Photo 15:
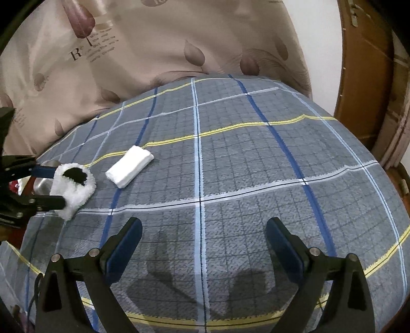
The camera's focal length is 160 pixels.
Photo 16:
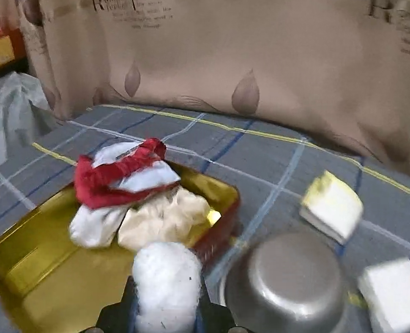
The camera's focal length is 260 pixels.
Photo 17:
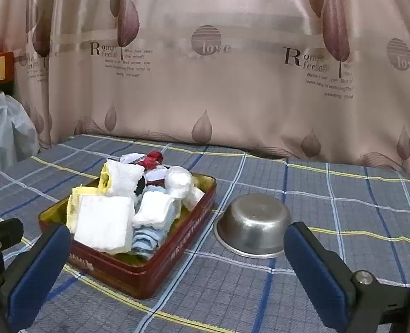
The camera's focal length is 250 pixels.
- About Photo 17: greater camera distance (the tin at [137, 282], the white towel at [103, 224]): The white towel.
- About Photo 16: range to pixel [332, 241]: 26.1 centimetres.
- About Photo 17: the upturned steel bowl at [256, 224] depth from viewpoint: 33.0 centimetres.
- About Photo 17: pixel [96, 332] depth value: 19.3 centimetres.
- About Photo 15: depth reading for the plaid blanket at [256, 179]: 14.6 centimetres.
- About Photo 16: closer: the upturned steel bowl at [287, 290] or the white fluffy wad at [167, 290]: The white fluffy wad.
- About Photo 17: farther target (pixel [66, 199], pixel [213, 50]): Pixel [213, 50].
